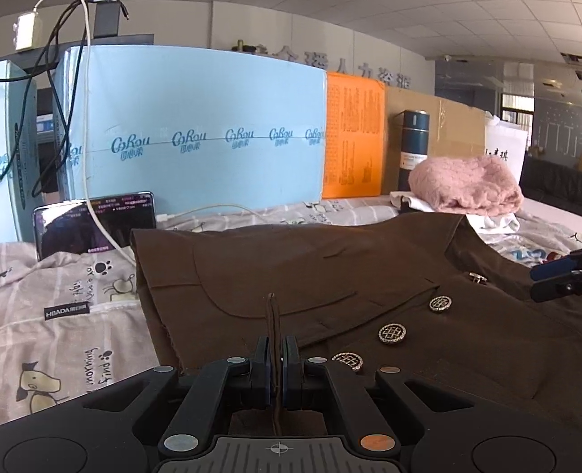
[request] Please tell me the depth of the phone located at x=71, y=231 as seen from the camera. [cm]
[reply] About 33.9 centimeters.
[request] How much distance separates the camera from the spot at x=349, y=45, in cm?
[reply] About 464.0 centimeters.
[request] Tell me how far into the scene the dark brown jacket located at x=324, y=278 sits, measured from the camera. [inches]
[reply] About 11.9 inches.
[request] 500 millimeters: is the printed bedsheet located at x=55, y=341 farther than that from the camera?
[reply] No.
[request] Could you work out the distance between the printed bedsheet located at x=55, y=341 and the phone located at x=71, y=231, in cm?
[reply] About 17.9 centimeters.
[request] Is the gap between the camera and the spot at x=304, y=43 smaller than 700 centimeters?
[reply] Yes.
